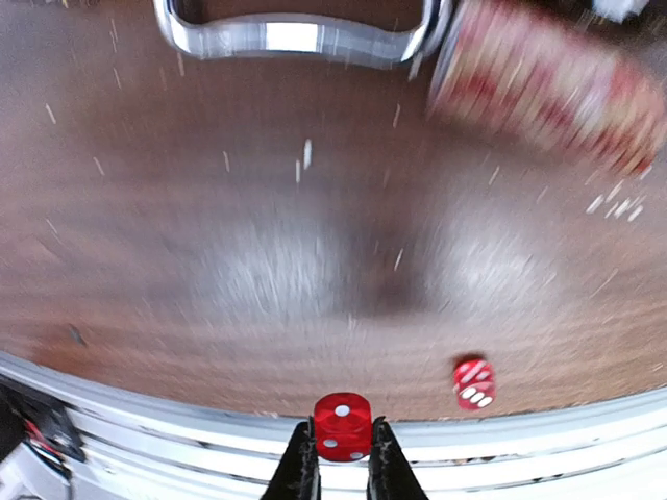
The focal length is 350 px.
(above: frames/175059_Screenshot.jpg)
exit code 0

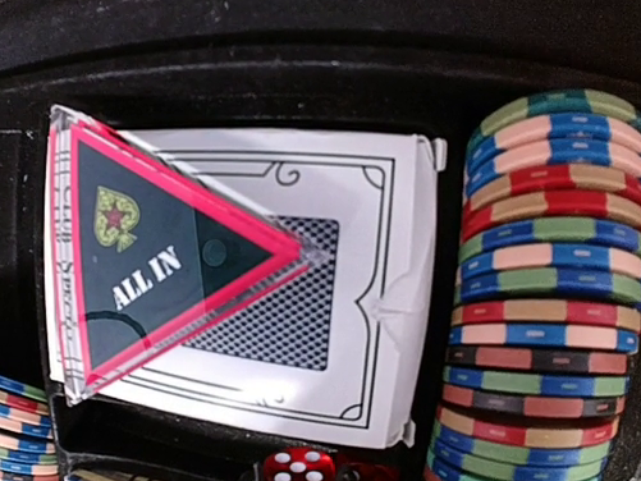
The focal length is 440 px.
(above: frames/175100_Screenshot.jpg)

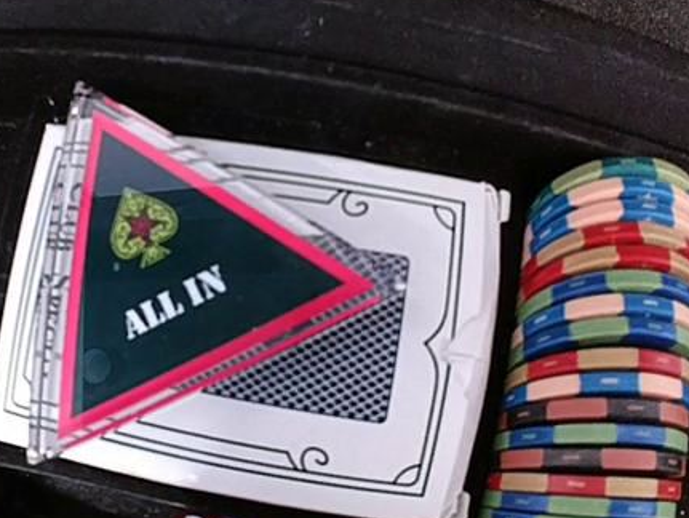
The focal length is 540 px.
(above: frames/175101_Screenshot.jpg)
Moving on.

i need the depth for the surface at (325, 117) 97 mm
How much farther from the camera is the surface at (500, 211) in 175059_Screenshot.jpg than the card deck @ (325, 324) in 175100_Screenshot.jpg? 44 mm
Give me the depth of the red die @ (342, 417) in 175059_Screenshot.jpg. 84 mm
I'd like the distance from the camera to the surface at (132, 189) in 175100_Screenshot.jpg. 81 mm
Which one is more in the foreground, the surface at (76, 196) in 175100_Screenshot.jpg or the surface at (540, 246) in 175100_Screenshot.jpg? the surface at (540, 246) in 175100_Screenshot.jpg
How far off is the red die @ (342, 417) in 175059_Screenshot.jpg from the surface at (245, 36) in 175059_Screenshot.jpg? 125 mm
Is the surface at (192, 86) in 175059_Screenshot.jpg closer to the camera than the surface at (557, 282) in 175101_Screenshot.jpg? no
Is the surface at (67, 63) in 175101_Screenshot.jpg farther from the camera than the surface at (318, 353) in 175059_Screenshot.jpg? no
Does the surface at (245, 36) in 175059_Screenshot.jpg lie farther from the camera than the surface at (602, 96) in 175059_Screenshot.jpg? yes
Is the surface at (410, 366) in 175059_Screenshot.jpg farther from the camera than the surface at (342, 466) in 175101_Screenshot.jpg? yes
